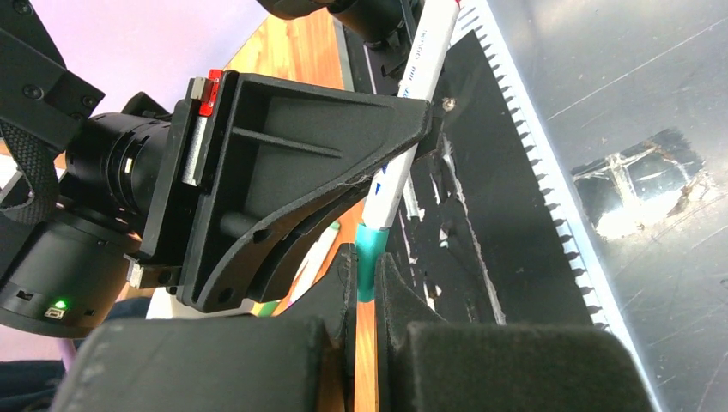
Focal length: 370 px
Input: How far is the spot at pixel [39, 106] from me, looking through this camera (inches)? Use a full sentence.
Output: The spot at pixel [39, 106] is at a depth of 6.2 inches.
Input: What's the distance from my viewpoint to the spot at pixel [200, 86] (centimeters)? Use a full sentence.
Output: The z-distance from the camera to the spot at pixel [200, 86] is 14.9 centimeters.
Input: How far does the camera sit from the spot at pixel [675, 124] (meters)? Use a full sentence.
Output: The camera is separated from the spot at pixel [675, 124] by 0.199 meters.
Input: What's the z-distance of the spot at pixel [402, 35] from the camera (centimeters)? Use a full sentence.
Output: Relative to the camera, the spot at pixel [402, 35] sits at a depth of 35.3 centimeters.
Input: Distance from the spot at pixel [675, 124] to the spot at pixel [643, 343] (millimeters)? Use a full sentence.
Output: Taking depth into account, the spot at pixel [643, 343] and the spot at pixel [675, 124] are 119 millimeters apart.
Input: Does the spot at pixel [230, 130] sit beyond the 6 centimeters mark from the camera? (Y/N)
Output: Y
